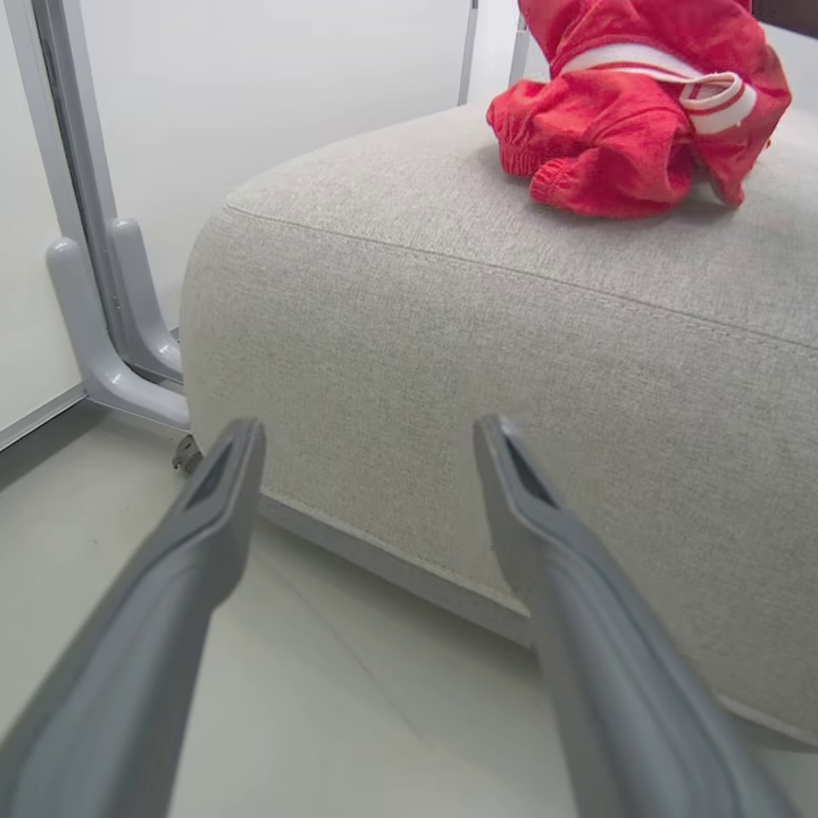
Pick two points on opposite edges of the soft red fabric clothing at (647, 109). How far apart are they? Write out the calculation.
Physical size ≈ 16.1 cm
Endpoints: (487, 109), (786, 109)
Apparent size = 786 − 487 = 299 px
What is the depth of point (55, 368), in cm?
59.4
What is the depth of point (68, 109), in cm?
52.4
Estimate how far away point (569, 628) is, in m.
0.06
